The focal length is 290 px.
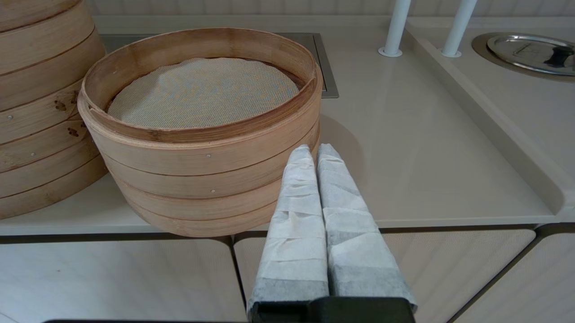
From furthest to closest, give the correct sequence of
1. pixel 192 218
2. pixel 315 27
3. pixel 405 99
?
pixel 315 27 > pixel 405 99 > pixel 192 218

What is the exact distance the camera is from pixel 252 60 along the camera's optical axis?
46.2 cm

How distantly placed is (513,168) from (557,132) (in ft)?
0.531

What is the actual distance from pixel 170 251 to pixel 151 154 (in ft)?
0.595

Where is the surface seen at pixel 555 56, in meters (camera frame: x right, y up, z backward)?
(0.675, 0.269, -0.731)

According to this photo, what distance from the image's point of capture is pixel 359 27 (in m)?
0.849

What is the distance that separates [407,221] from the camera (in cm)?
37.9

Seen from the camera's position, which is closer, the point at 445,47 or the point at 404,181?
the point at 404,181

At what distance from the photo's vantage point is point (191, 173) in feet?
0.883

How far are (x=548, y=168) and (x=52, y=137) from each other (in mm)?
635

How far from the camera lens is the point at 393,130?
1.660 feet

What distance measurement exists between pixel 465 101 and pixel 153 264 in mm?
590

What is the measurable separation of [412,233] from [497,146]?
22.7cm

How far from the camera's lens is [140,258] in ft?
1.291

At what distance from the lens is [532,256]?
1.368 feet

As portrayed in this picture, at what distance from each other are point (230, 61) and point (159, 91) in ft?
0.384

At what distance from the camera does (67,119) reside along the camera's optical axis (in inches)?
13.67

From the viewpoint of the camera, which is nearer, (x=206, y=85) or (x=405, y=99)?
(x=206, y=85)

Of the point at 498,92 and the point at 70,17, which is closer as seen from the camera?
the point at 70,17

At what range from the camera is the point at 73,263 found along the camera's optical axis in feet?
1.302

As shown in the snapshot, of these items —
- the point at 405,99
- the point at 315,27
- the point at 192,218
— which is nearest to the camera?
the point at 192,218

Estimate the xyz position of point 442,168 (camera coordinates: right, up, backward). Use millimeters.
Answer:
(236, -9, -442)

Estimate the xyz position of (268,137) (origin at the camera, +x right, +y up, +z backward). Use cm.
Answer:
(-1.8, 2.4, -27.7)
